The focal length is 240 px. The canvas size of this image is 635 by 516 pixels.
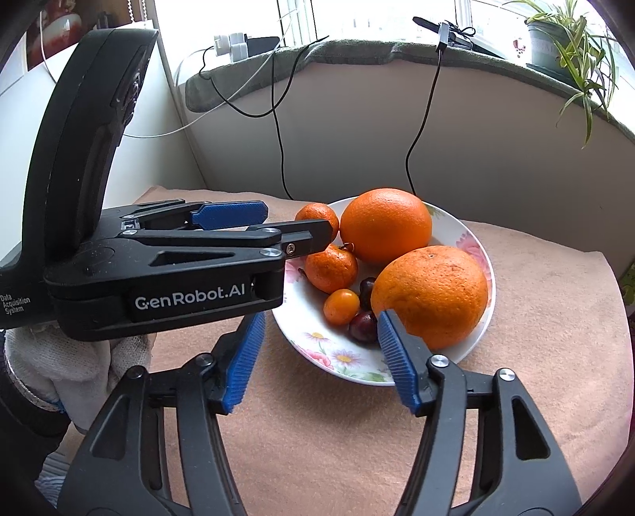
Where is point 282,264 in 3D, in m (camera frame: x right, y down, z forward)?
(-0.012, 0.005, 0.079)

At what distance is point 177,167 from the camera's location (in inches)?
18.81

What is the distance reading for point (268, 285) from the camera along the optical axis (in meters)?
0.078

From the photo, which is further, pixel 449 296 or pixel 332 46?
pixel 332 46

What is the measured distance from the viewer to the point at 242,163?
18.45 inches

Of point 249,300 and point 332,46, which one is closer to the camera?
point 249,300

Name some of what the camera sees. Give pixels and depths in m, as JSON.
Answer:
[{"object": "small kumquat", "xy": [341, 307], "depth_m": 0.164}, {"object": "white floral plate", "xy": [341, 363], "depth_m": 0.135}]

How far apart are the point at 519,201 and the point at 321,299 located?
0.377 metres

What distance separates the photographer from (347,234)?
19.0cm

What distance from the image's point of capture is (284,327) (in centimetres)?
15.2

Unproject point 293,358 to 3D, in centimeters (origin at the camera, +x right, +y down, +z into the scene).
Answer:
(-1.9, 7.9, 16.8)

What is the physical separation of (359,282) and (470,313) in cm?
9.9

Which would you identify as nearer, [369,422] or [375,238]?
[369,422]

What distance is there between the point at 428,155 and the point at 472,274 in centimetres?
27.6

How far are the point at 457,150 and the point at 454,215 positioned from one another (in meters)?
0.120

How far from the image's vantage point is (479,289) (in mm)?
111

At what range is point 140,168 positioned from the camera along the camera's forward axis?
38.3 centimetres

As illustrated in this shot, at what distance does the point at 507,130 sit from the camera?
9.57 inches
